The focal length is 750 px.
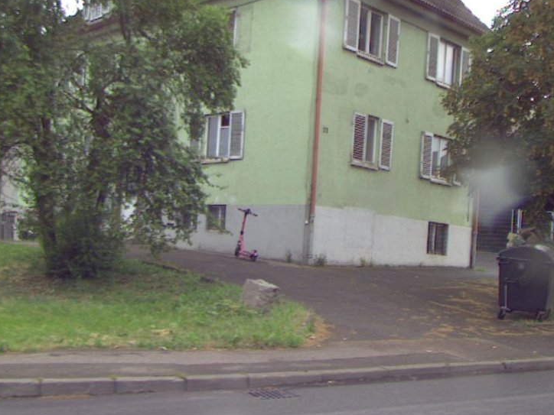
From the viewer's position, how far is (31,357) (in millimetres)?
8506

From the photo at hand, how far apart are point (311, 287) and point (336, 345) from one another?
507 cm

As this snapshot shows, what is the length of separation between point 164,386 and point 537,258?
29.4 ft

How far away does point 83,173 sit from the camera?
520 inches

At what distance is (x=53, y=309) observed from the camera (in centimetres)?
1152

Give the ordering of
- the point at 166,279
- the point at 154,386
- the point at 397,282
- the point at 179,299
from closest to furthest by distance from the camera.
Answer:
the point at 154,386 < the point at 179,299 < the point at 166,279 < the point at 397,282

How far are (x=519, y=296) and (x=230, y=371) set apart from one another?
26.7ft

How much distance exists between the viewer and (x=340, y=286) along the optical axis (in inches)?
630

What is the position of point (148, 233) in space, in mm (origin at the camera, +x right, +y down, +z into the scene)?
(-2311, 450, 13397)

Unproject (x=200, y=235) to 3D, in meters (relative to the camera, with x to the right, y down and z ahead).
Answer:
(-2.27, 0.81, 22.05)

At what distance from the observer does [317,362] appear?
9358 millimetres

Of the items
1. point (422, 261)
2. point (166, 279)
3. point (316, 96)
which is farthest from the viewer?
point (422, 261)

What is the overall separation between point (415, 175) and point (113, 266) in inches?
421

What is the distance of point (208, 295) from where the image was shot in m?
12.5

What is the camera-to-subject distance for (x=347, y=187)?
20.7m

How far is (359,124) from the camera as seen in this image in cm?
2110

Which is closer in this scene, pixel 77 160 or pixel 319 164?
pixel 77 160

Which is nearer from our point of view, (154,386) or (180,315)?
(154,386)

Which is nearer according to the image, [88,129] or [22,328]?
[22,328]

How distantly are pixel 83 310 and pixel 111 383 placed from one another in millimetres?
3963

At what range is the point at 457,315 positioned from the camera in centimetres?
1427

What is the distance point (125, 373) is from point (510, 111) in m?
10.3

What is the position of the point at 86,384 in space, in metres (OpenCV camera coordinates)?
(-2.01, 1.80, 7.75)
